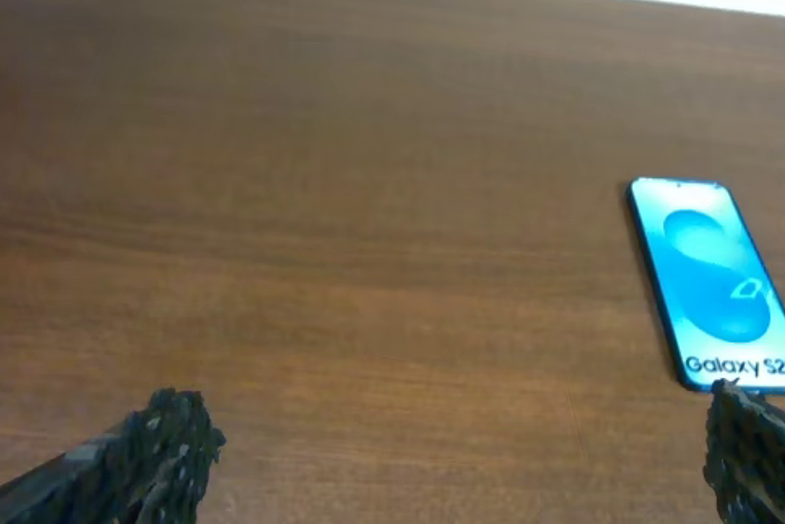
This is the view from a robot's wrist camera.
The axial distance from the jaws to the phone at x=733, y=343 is 16.6 centimetres.
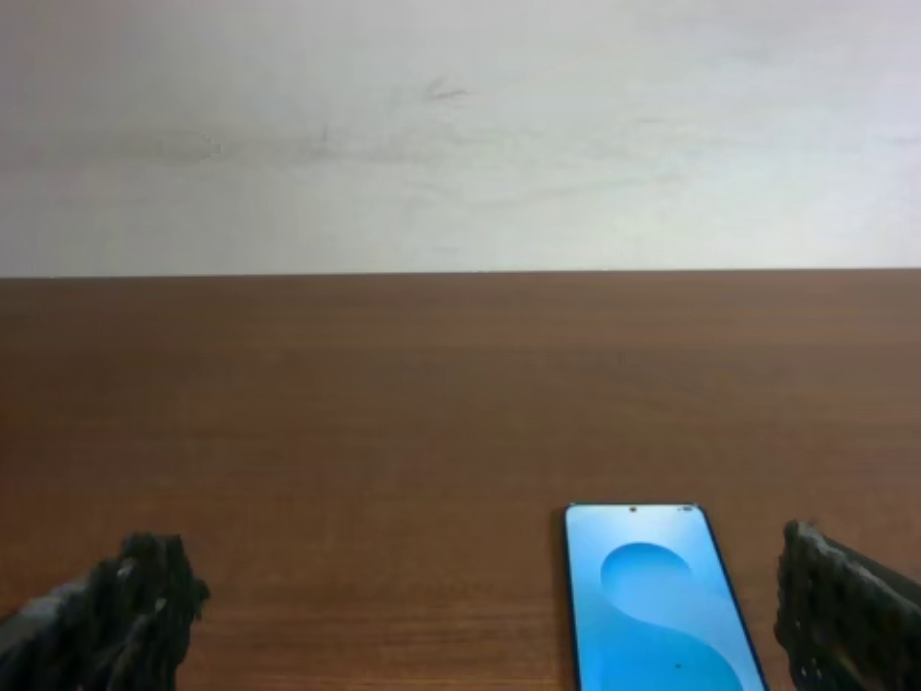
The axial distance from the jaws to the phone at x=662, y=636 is 11.3 centimetres.
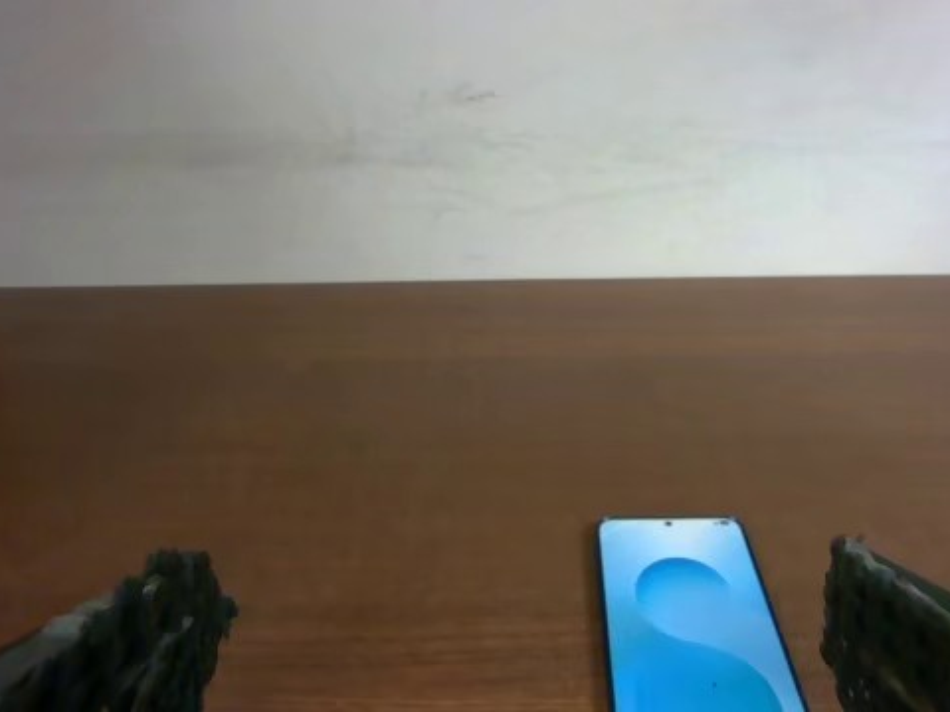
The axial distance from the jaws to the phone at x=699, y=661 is 11.0 centimetres.
